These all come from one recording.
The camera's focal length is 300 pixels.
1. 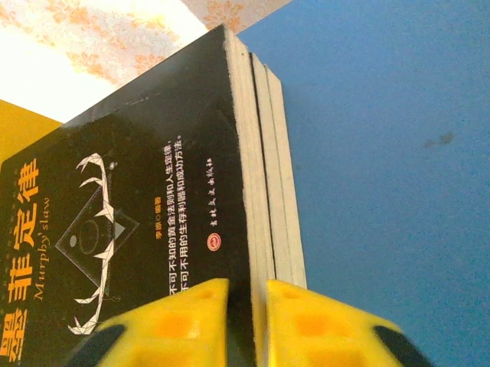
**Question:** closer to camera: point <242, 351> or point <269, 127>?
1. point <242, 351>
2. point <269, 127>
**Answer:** 1

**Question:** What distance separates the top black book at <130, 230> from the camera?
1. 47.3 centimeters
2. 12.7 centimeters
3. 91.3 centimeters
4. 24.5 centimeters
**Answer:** 2

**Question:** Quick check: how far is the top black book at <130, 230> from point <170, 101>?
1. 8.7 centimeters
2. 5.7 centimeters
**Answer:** 2

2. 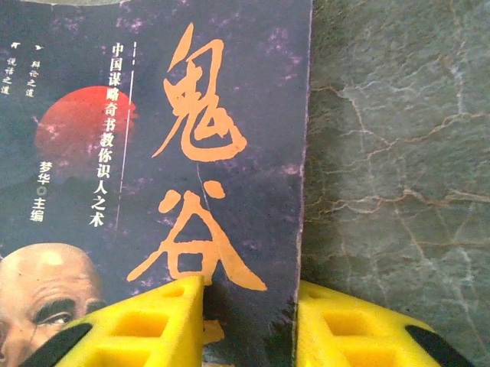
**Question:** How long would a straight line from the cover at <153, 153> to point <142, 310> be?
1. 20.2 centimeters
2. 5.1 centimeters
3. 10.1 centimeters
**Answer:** 2

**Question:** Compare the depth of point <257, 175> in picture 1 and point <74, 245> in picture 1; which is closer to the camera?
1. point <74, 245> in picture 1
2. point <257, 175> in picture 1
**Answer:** 2

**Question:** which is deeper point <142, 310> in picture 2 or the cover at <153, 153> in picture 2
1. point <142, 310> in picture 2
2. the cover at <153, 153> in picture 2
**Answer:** 2

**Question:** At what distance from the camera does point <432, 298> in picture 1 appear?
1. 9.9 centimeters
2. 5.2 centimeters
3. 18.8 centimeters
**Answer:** 1

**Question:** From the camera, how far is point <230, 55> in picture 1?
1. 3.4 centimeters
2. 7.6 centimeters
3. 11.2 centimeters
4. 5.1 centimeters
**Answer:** 3

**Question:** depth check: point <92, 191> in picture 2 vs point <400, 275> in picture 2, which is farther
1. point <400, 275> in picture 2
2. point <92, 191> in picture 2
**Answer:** 2

